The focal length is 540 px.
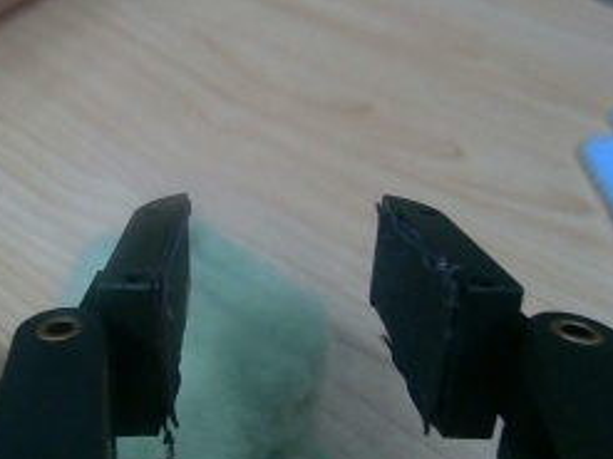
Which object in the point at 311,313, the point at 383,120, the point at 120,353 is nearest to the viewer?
the point at 120,353

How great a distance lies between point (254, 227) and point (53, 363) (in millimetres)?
138

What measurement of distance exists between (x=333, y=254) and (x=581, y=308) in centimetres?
8.1

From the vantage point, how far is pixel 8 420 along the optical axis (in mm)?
51

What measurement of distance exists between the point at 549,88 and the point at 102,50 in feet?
0.68

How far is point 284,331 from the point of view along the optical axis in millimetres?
171

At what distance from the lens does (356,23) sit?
27.3 centimetres

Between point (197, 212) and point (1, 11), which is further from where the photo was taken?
point (1, 11)

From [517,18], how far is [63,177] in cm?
23.2

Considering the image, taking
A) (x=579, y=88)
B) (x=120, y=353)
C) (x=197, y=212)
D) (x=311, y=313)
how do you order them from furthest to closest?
(x=579, y=88) → (x=197, y=212) → (x=311, y=313) → (x=120, y=353)

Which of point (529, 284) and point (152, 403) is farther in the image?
point (529, 284)

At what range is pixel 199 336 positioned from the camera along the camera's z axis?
0.17 metres

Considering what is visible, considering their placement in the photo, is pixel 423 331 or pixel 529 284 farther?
pixel 529 284

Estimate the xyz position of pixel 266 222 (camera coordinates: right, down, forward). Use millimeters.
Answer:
(-15, -3, 198)

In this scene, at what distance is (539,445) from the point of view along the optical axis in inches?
2.43

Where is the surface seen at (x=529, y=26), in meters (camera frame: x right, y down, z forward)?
(0.108, -0.100, 0.280)

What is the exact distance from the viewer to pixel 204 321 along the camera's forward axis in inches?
6.66

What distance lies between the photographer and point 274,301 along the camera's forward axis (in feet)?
0.58

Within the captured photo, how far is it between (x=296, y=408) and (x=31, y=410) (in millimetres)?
113

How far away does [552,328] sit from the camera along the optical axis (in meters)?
0.07

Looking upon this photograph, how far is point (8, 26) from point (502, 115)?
24.2 cm

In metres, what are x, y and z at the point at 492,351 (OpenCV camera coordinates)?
(0.025, 0.016, 0.077)

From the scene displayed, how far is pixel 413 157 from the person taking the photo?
223 mm
